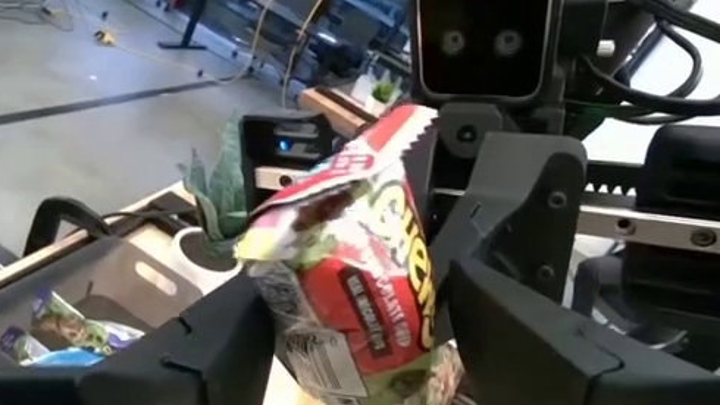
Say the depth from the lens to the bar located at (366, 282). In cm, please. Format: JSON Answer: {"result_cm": 8.3}
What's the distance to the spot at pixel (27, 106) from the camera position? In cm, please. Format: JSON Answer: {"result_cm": 252.3}
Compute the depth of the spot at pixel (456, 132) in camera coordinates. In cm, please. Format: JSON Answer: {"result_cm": 17.9}
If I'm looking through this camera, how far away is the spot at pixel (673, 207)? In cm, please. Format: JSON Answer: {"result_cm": 16.1}
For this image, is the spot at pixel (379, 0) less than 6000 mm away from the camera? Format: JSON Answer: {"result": true}
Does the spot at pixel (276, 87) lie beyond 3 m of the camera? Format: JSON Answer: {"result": true}
